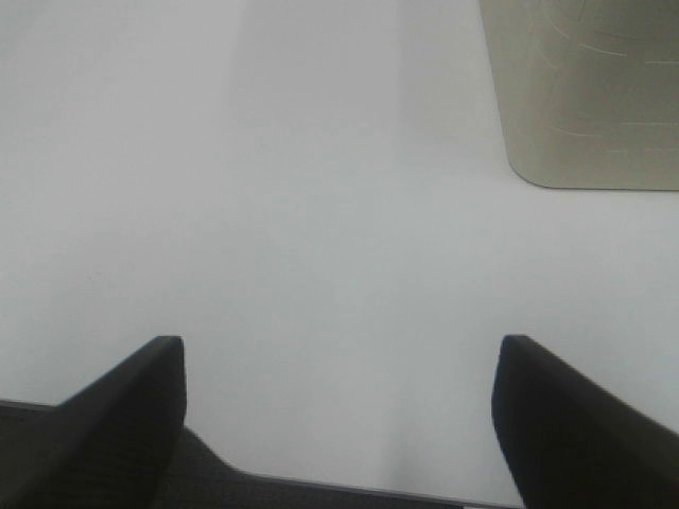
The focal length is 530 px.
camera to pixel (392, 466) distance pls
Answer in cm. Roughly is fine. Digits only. 30
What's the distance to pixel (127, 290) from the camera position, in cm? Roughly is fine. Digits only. 36
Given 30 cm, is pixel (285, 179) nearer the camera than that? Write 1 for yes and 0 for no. 0
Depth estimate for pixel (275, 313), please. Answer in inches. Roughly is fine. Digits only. 14
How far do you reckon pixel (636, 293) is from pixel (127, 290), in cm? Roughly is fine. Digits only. 34
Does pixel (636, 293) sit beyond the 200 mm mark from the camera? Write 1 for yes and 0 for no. 1
